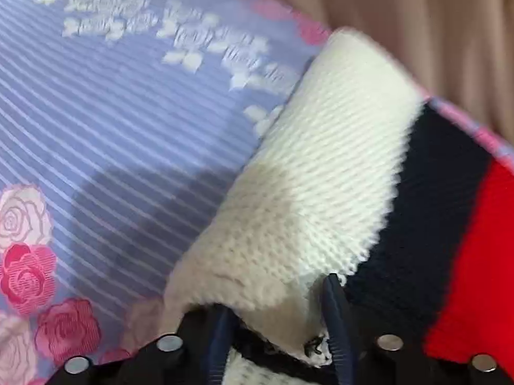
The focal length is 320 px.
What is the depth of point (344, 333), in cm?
8.1
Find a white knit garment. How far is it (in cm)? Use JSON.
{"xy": [304, 215], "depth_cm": 11.9}
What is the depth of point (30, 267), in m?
0.105
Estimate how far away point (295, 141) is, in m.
0.137
